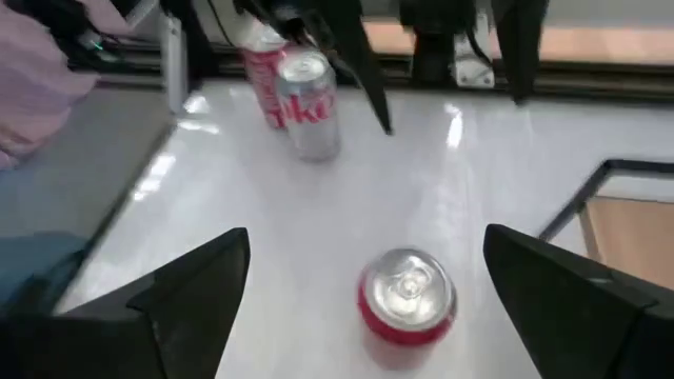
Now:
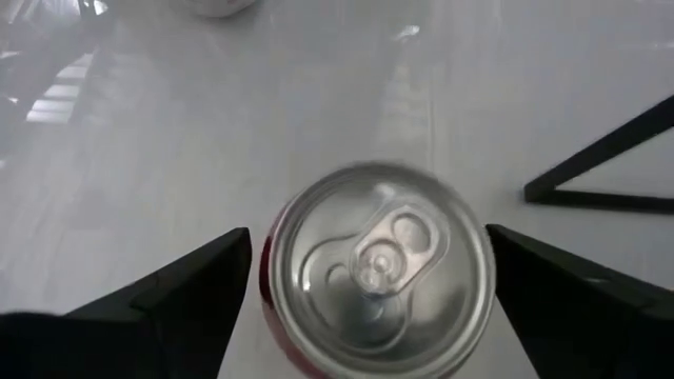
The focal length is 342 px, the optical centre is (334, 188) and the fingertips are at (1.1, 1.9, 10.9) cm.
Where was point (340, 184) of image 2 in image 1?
[390, 257]
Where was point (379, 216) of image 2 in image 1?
[407, 270]
